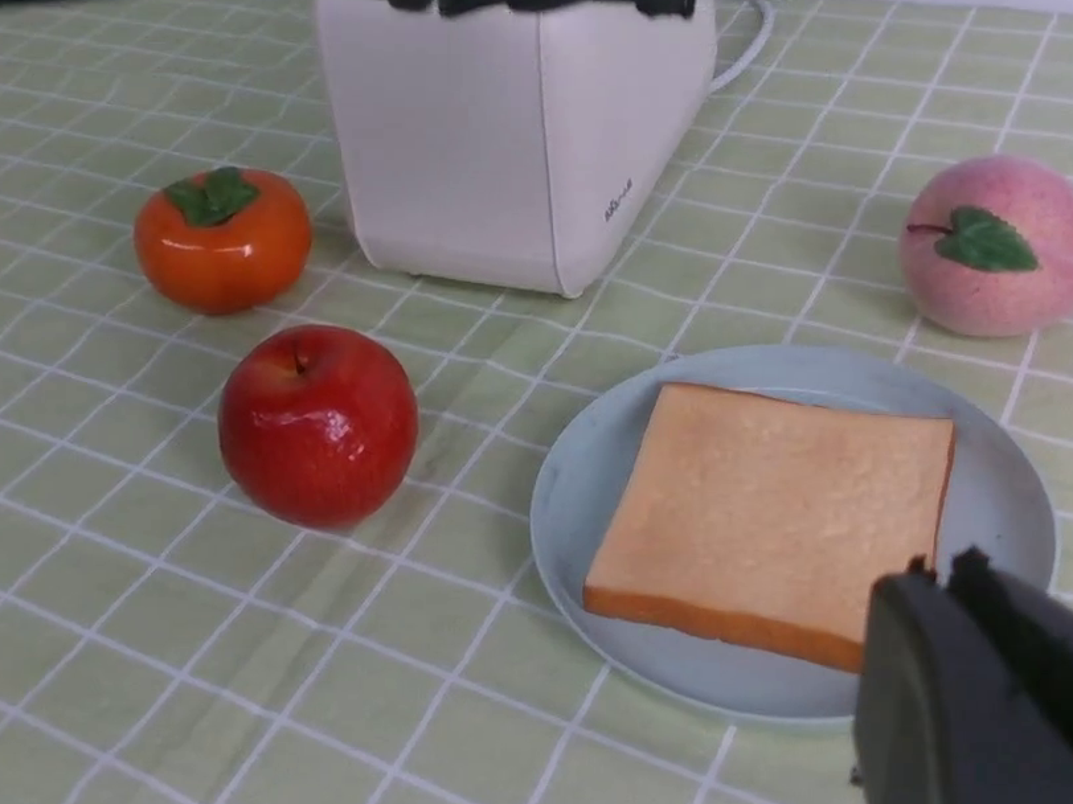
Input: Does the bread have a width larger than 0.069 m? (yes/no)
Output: yes
